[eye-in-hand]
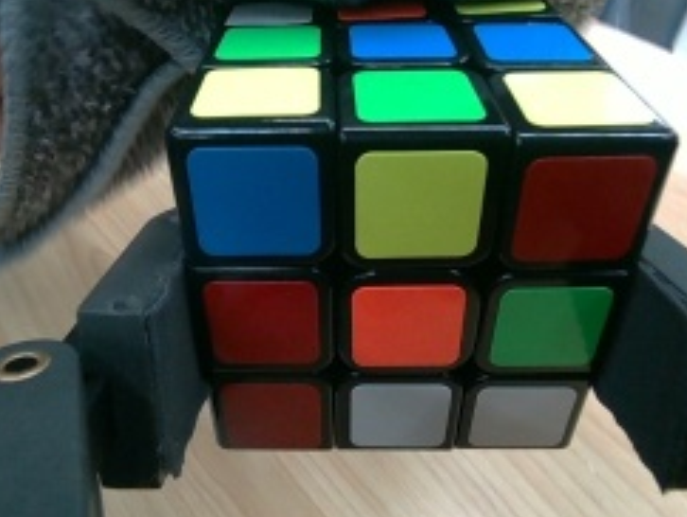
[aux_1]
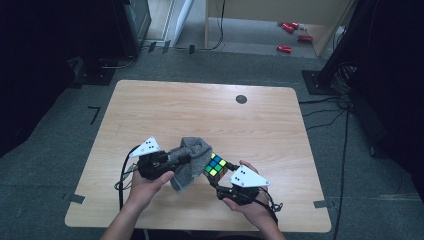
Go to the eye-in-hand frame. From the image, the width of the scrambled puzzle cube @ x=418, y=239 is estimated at 55 millimetres.
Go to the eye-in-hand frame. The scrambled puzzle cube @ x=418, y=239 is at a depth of 74 millimetres.
